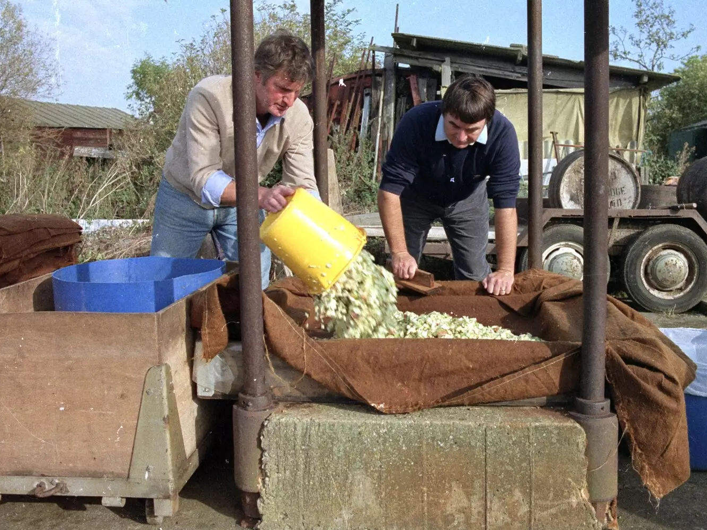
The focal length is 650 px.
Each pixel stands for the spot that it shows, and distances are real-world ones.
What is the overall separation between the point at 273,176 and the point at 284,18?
20.7 ft

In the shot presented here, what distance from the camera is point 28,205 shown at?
388 inches

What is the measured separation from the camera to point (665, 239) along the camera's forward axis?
6.61m

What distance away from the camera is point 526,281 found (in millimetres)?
3430

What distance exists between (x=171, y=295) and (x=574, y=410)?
1.66 m

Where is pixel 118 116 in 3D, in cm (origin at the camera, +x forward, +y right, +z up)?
(3041, -1101, 694)

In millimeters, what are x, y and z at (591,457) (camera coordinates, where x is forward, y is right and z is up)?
(2248, 809, -655)

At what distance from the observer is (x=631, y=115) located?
1247 centimetres

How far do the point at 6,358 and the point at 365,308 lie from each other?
1.42m

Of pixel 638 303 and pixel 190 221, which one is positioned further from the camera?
pixel 638 303

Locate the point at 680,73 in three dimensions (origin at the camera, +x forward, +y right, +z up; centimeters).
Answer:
(2763, 1365, 800)

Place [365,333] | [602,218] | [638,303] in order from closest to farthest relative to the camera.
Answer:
1. [602,218]
2. [365,333]
3. [638,303]

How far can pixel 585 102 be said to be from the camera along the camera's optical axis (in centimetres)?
219

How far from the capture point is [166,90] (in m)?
13.3

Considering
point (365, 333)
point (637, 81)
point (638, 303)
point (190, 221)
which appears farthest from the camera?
point (637, 81)

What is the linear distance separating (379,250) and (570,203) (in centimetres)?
212

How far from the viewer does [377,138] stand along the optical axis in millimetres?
12403

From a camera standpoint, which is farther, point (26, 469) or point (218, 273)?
point (218, 273)

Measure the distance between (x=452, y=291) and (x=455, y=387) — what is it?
1184mm

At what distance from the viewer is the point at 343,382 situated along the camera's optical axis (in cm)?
237

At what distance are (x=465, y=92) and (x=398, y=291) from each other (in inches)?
42.3

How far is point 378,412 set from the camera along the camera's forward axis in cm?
237

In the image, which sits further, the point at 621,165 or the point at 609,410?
the point at 621,165
